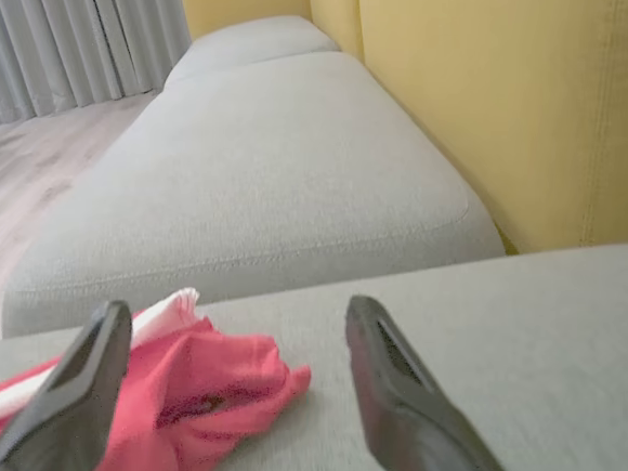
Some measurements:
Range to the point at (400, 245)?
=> approximately 21.1 in
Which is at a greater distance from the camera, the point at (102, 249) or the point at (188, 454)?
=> the point at (102, 249)
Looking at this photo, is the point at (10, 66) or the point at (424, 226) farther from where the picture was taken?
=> the point at (10, 66)
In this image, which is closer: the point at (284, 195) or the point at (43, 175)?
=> the point at (284, 195)
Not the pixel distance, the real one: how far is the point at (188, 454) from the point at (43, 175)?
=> approximately 86.3 in
